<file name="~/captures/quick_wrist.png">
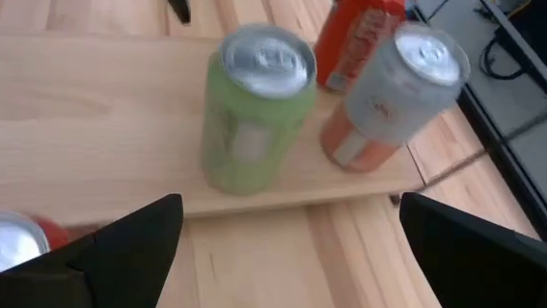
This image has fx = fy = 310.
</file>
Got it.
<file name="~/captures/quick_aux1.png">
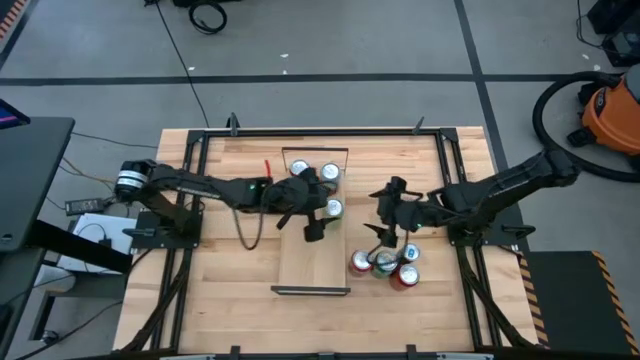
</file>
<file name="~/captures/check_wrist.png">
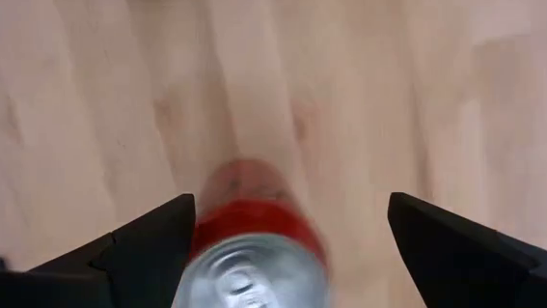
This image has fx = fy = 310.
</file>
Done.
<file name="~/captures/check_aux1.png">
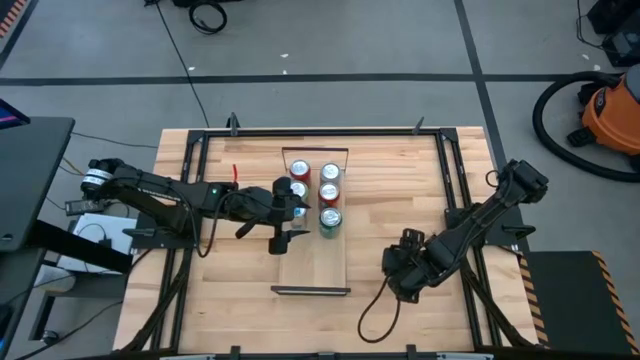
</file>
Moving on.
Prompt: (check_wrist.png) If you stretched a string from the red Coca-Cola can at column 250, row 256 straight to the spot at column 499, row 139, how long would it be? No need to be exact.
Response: approx. 227 mm

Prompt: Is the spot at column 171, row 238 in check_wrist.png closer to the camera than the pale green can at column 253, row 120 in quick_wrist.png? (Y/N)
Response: Y

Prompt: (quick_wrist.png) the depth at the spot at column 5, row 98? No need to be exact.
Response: approx. 256 mm

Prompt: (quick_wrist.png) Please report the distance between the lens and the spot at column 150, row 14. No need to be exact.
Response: approx. 402 mm

